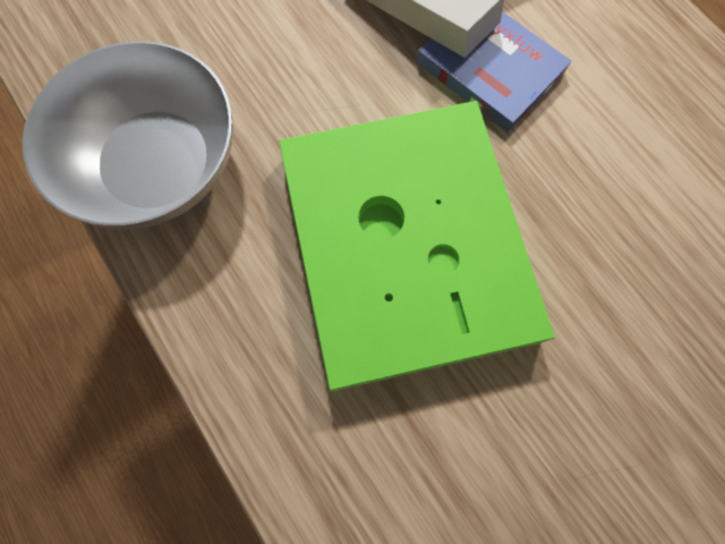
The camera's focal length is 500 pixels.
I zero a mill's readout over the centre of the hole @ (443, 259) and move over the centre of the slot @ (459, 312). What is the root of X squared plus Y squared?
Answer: 4 centimeters
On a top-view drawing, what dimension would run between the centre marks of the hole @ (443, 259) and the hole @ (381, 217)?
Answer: 6 centimeters
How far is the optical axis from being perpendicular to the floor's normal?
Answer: 75 degrees
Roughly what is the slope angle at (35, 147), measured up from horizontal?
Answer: 77 degrees
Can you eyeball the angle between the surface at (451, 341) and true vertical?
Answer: 90 degrees
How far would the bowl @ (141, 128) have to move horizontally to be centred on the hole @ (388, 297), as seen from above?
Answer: 23 centimeters
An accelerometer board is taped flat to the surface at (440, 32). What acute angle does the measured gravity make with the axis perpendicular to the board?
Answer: 90 degrees
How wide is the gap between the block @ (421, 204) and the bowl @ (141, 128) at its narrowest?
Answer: 4 centimeters
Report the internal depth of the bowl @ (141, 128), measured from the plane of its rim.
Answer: 5 centimeters
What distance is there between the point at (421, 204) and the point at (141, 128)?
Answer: 24 centimeters
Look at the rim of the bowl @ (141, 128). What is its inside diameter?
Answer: 15 centimeters
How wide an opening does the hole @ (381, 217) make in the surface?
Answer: 4 centimeters
